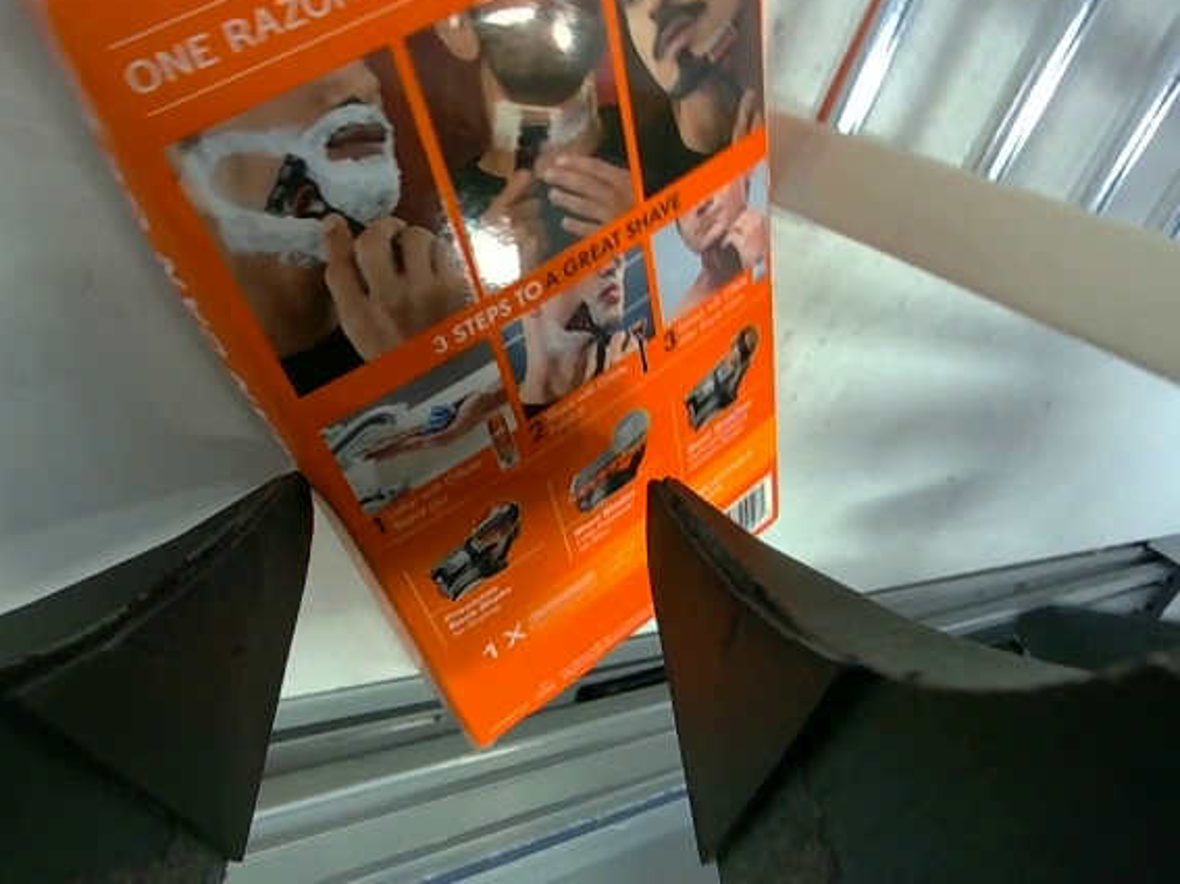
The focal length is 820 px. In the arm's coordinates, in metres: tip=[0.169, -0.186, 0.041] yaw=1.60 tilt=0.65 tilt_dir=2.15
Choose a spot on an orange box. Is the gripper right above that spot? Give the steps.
Orange box: at (433, 136)
Where the gripper would land: (482, 488)
Offset right in the picture ≈ -0.007 m
Offset up in the picture ≈ 0.065 m
Picture right, in the arm's axes = (cos(yaw), sin(yaw)) = (cos(1.60), sin(1.60)) = (-0.029, 1.000)
Picture up, in the arm's axes = (-sin(yaw), cos(yaw)) = (-1.000, -0.029)
Move = offset right × picture right + offset up × picture up = -0.007 × (-0.029, 1.000) + 0.065 × (-1.000, -0.029) = (-0.065, -0.009) m
Goal = tip + move = (0.169, -0.186) + (-0.065, -0.009) = (0.104, -0.195) m
Distance to move = √((-0.065)² + (-0.009)²) = 0.066 m
Lined up (within 0.02 m)? 0.066 ≥ 0.02, so no
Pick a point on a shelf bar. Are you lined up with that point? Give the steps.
Shelf bar: at (1058, 40)
Where the gripper would land: (482, 488)
Offset right in the picture ≈ 0.195 m
Offset up in the picture ≈ 0.057 m
Picture right, in the arm's axes = (cos(yaw), sin(yaw)) = (cos(1.60), sin(1.60)) = (-0.029, 1.000)
Picture up, in the arm's axes = (-sin(yaw), cos(yaw)) = (-1.000, -0.029)
Move = offset right × picture right + offset up × picture up = 0.195 × (-0.029, 1.000) + 0.057 × (-1.000, -0.029) = (-0.063, 0.193) m
Goal = tip + move = (0.169, -0.186) + (-0.063, 0.193) = (0.106, 0.007) m
Distance to move = √((-0.063)² + 0.193²) = 0.203 m
Lined up (within 0.02 m)? 0.203 ≥ 0.02, so no
